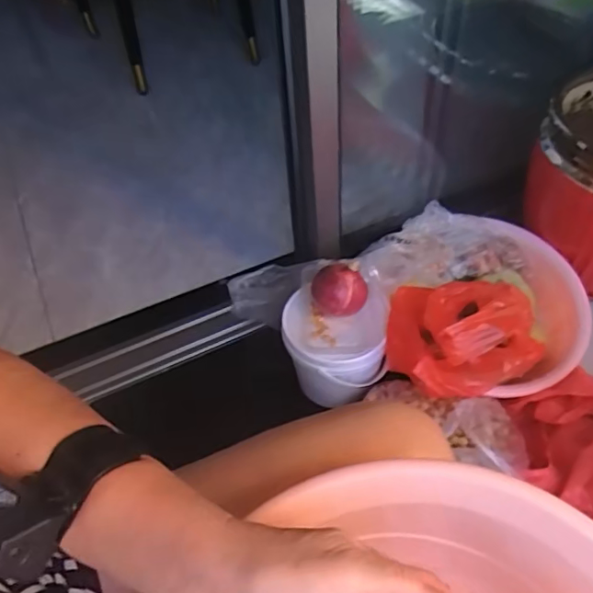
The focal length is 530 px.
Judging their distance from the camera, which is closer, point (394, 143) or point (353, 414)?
point (353, 414)

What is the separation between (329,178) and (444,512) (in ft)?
2.387

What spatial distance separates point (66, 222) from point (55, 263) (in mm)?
142

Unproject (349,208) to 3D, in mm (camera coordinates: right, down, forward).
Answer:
(105, -170, 1015)

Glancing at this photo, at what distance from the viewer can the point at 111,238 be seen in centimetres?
119.7

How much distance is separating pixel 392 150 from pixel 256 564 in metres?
0.994

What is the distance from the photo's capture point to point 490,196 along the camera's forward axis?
1.214m

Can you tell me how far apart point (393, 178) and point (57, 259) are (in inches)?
28.34

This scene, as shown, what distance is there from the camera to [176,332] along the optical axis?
997 mm

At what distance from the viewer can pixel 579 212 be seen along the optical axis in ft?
2.812

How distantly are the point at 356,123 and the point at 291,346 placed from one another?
69.1 cm

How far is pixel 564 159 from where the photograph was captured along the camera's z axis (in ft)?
2.800

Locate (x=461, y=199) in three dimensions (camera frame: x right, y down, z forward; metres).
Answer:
(0.396, -0.233, 1.233)

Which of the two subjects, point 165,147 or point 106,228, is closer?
point 106,228

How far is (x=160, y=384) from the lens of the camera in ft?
3.105

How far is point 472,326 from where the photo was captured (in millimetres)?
614

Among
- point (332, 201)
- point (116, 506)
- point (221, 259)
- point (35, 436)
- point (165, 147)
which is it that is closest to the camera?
point (116, 506)

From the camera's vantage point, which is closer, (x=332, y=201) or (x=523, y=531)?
(x=523, y=531)

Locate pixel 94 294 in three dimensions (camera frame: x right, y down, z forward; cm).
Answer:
(-39.7, -0.4, 111.1)

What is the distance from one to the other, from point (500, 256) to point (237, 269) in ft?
1.697

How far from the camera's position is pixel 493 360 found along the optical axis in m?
0.683

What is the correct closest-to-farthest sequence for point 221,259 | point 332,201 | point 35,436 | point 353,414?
point 35,436 → point 353,414 → point 332,201 → point 221,259

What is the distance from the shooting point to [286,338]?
77.9cm
